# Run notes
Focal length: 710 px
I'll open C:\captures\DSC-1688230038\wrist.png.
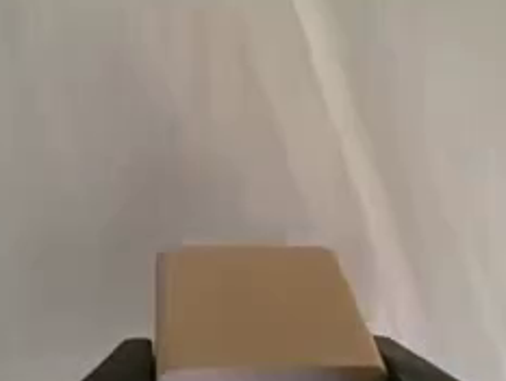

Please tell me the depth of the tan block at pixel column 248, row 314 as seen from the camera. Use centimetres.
The tan block at pixel column 248, row 314 sits about 9.8 cm away.
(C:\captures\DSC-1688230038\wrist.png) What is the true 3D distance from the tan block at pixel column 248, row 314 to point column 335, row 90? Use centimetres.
roughly 11.8 cm
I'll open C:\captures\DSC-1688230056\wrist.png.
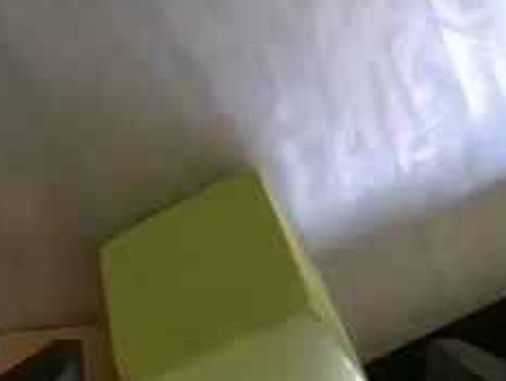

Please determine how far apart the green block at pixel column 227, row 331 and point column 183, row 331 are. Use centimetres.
Roughly 0.7 cm.
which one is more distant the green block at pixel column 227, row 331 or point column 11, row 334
My answer is point column 11, row 334.
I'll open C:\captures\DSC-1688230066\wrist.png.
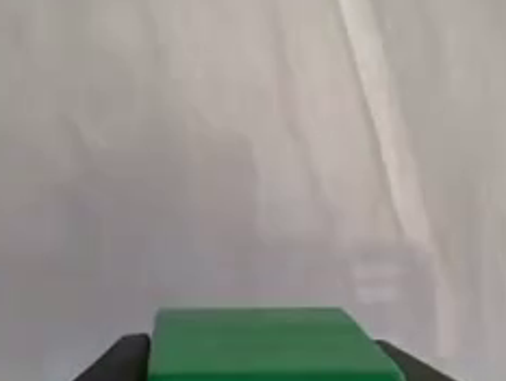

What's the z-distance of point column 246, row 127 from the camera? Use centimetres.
Roughly 15.4 cm.
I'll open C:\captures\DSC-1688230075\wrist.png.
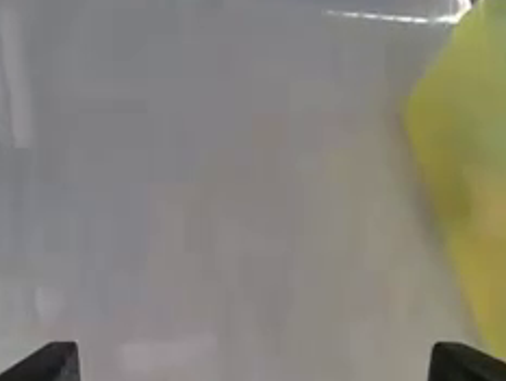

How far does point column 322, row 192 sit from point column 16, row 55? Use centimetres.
I get 14.3 cm.
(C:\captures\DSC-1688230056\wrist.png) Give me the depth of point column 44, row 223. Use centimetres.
The depth is 11.5 cm.
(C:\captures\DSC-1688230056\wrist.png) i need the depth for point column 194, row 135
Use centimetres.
Estimated at 11.2 cm.
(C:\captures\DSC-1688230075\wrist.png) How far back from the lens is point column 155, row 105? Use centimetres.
Around 30.2 cm.
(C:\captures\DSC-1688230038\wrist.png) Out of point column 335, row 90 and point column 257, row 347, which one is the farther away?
I'd go with point column 335, row 90.
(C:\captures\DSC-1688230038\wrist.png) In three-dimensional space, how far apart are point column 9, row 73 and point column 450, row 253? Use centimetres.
I'd say 13.5 cm.
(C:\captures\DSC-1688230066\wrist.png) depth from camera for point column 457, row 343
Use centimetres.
Roughly 15.8 cm.
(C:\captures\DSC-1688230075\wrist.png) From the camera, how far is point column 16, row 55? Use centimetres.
Estimated at 28.1 cm.
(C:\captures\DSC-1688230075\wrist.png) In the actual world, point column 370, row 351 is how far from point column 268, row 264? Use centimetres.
They're about 5.5 cm apart.
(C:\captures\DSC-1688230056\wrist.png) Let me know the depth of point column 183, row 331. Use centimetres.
Roughly 10.1 cm.
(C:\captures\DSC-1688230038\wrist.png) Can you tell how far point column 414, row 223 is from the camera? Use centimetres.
The camera is 20.5 cm from point column 414, row 223.
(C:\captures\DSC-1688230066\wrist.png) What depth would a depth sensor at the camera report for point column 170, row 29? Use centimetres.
Point column 170, row 29 sits about 15.3 cm away.
